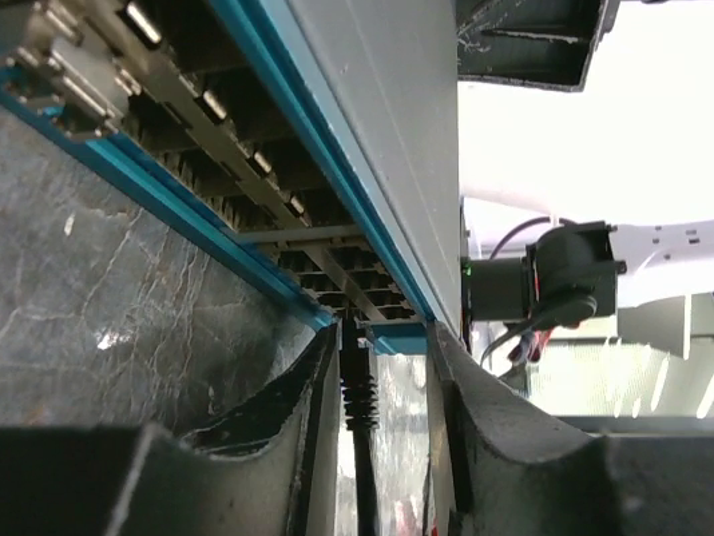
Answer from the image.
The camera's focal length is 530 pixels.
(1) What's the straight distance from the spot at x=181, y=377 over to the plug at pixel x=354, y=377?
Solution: ~5 centimetres
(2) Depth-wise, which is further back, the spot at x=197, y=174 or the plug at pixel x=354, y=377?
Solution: the plug at pixel x=354, y=377
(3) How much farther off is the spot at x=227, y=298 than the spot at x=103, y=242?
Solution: ~4 centimetres
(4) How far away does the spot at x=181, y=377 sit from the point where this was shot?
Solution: ~11 centimetres
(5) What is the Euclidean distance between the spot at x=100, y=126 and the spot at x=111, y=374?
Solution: ~4 centimetres
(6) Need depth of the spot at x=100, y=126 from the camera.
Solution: ~7 centimetres
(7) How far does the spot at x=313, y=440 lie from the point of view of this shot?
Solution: ~8 centimetres
